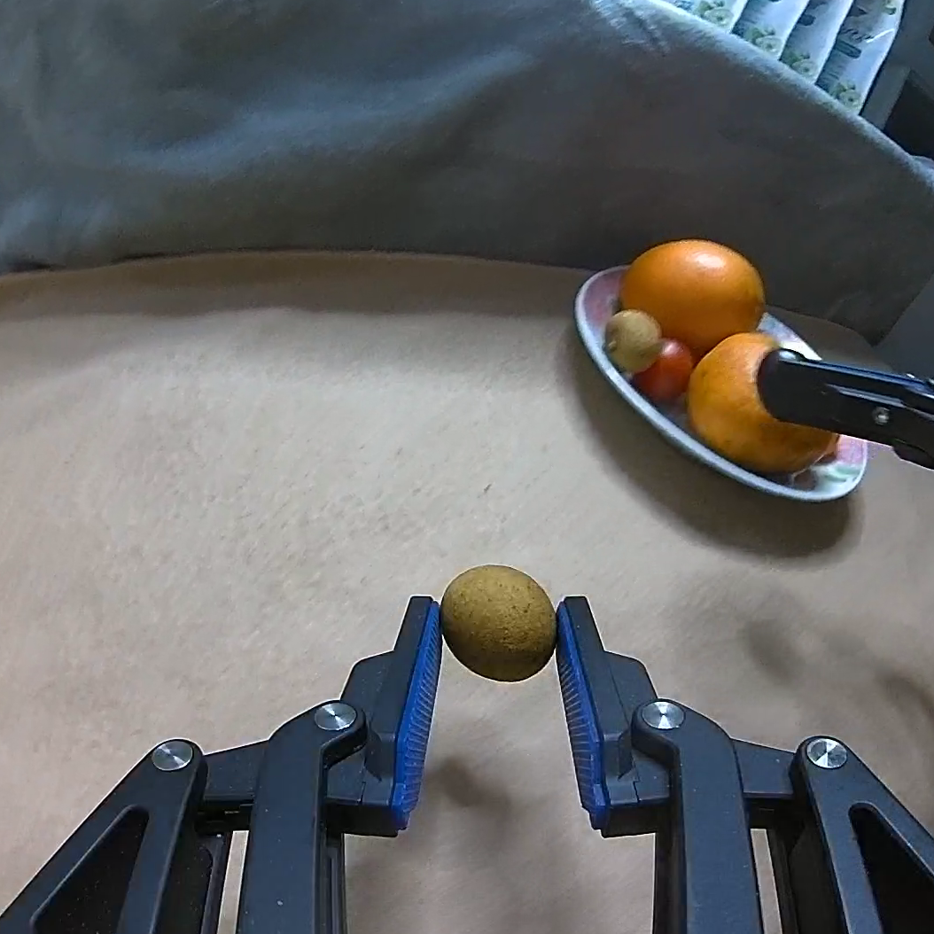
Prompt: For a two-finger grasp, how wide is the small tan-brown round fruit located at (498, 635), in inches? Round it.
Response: roughly 1 inch

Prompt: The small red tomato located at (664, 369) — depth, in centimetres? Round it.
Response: roughly 25 centimetres

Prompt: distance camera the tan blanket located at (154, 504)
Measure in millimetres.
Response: roughly 161 millimetres

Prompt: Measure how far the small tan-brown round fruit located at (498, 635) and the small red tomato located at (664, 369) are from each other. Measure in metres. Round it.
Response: roughly 0.18 metres

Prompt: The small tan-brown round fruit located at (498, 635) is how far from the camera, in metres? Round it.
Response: roughly 0.11 metres

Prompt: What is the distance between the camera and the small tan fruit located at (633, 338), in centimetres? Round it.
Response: roughly 23 centimetres

